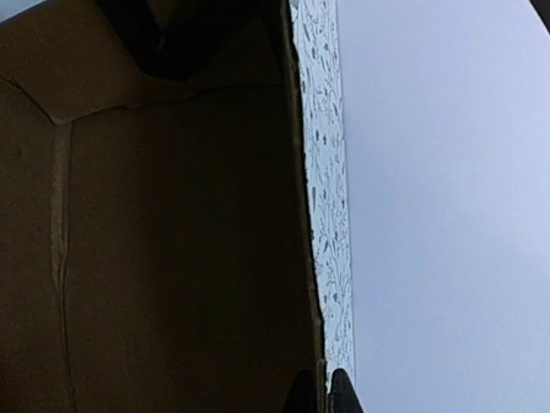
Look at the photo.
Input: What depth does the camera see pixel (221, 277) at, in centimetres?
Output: Somewhere near 14.3cm.
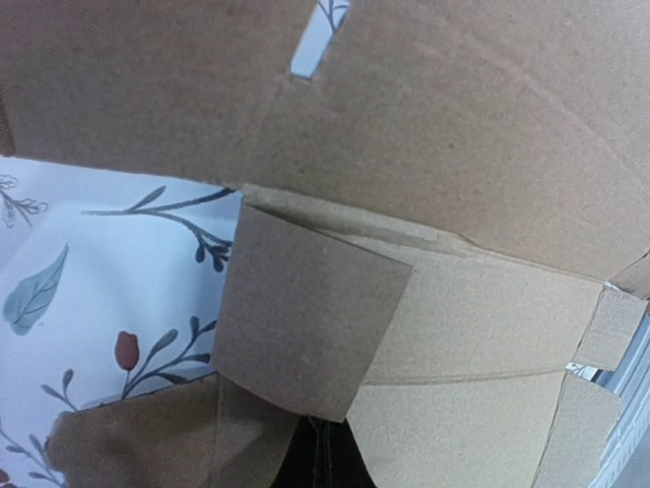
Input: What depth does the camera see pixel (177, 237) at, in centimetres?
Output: Somewhere near 9.0cm.
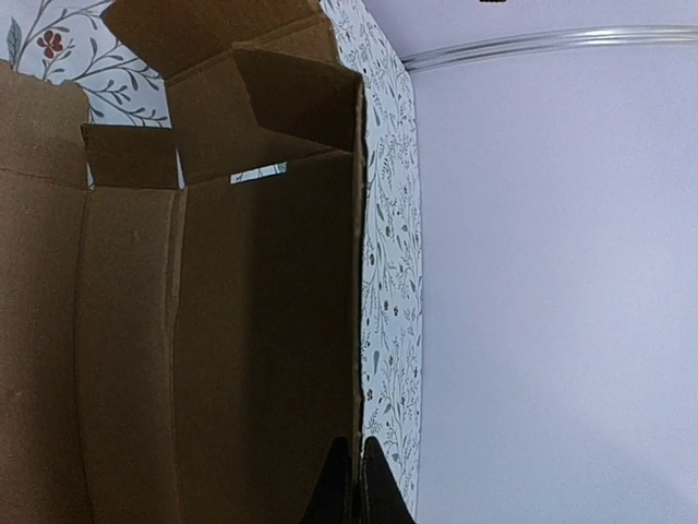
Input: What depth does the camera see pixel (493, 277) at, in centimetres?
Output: Somewhere near 62.7cm.
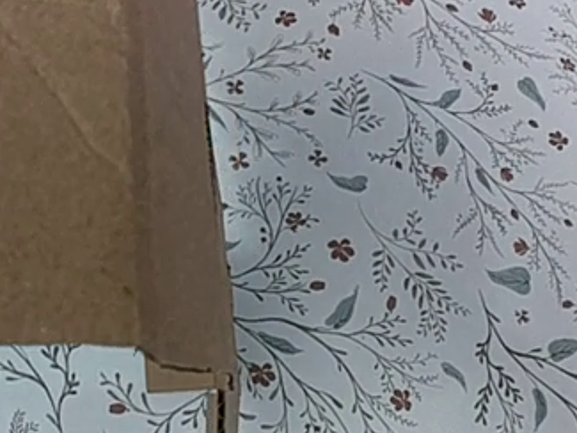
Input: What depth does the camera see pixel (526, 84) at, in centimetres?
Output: Somewhere near 46.2cm.
